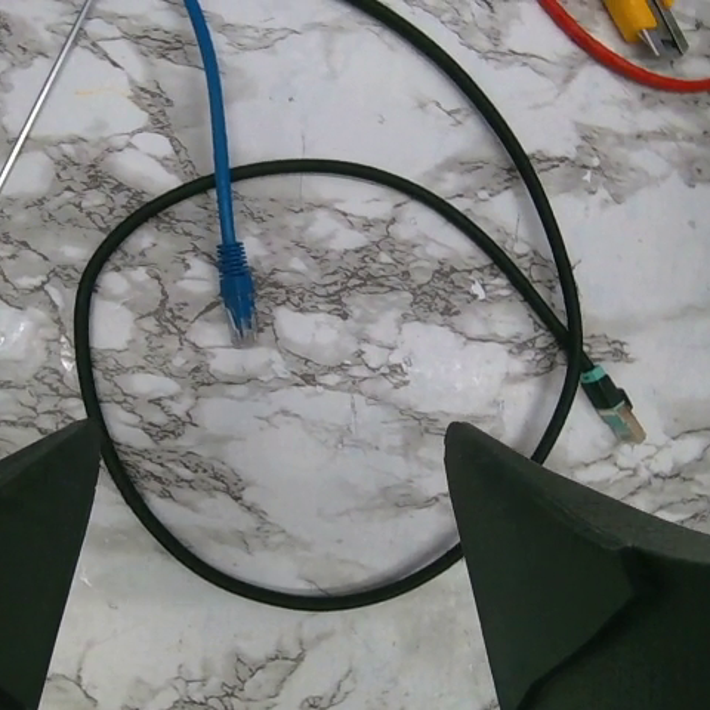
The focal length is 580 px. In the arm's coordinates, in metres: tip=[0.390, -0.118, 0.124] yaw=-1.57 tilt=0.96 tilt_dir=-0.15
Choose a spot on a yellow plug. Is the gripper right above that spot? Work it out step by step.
Yellow plug: at (658, 28)
Where the gripper would land: (231, 423)
Offset right in the image ≈ 0.211 m
Offset up in the image ≈ 0.196 m
Image right, in the arm's axes = (cos(yaw), sin(yaw)) = (cos(-1.57), sin(-1.57)) = (0.001, -1.000)
Image up, in the arm's axes = (-sin(yaw), cos(yaw)) = (1.000, 0.001)
Move = offset right × image right + offset up × image up = 0.211 × (0.001, -1.000) + 0.196 × (1.000, 0.001) = (0.196, -0.211) m
Target = tip + move = (0.390, -0.118) + (0.196, -0.211) = (0.586, -0.329) m
Distance to move = √(0.196² + (-0.211)²) = 0.288 m
Lined up (within 0.02 m)? 0.288 ≥ 0.02, so no
